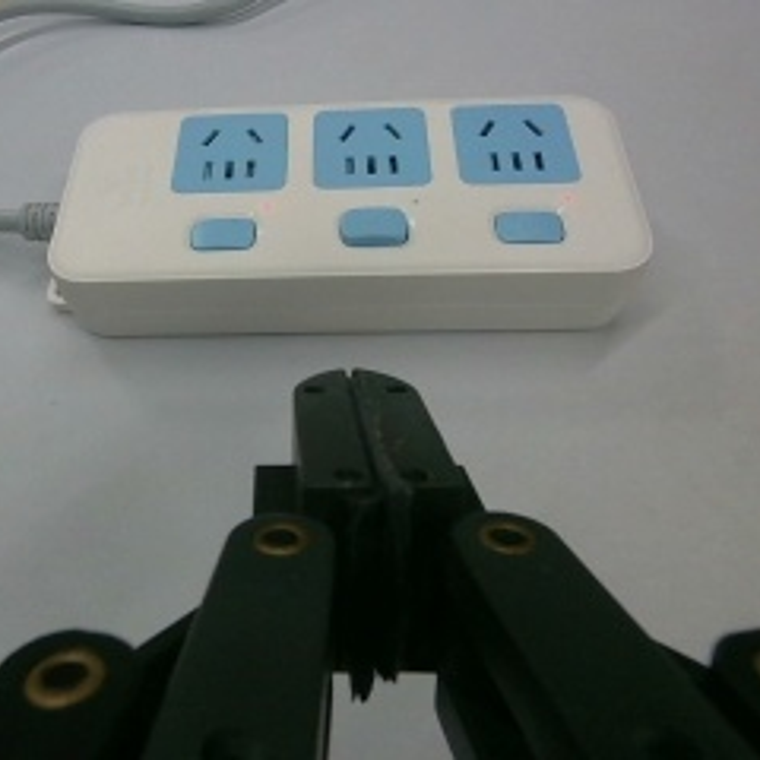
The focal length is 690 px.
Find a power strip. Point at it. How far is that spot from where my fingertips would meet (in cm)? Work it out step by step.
Where the fingertips would meet: pixel (356, 419), depth ≈ 11.2 cm
Power strip: pixel (441, 213), depth ≈ 19.0 cm
Forward = object depth - fingertip depth = 19.0 - 11.2 = 7.8 cm
Right of the fingertips ≈ 3.1 cm
Down from the fingertips ≈ -5.2 cm
Distance = √(forward² + right² + down²) = √(7.8² + 3.1² + (-5.2)²) = 9.9 cm
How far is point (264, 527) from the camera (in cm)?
7.5
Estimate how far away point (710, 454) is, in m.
0.18
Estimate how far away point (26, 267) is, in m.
0.23
